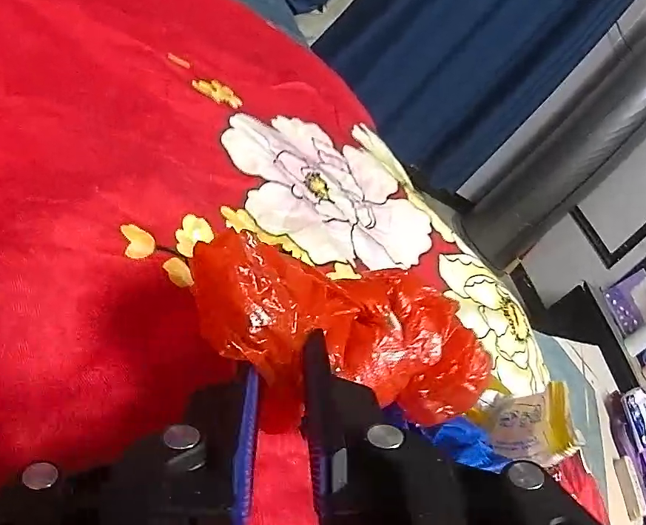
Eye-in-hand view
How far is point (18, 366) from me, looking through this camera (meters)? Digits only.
0.104
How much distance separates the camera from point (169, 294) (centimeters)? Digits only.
16.0
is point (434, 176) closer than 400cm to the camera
yes
